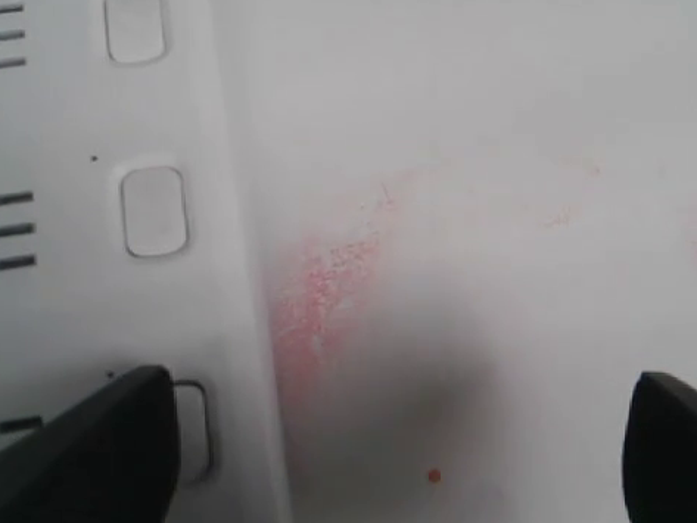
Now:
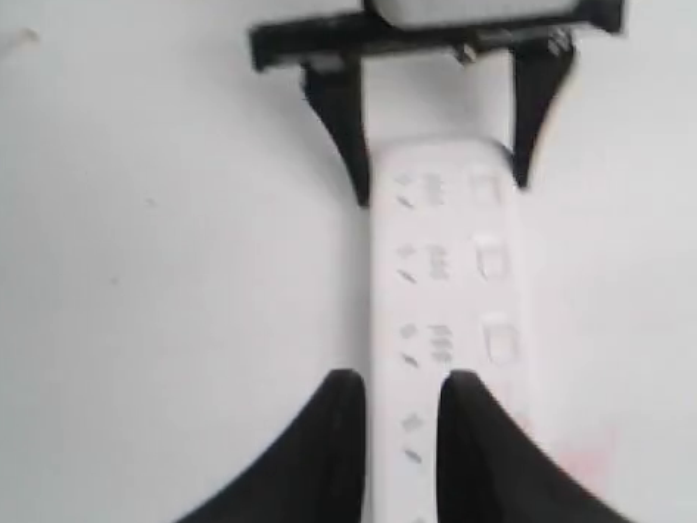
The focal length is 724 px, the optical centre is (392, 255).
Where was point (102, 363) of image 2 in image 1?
out of view
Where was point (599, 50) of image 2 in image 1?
out of view
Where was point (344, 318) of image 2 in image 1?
out of view
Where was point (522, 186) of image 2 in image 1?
out of view
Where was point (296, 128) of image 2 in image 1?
out of view
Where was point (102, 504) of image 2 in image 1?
out of view
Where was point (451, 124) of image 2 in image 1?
out of view
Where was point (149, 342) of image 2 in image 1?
out of view
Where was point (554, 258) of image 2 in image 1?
out of view
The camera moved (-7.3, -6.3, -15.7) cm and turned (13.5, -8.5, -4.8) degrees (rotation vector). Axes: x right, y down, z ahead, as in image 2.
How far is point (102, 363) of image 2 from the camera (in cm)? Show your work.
Match in image 1: out of view, so can't triangulate
Depth ≈ 34.8 cm
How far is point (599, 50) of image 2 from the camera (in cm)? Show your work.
Match in image 1: out of view, so can't triangulate
Depth ≈ 43.3 cm
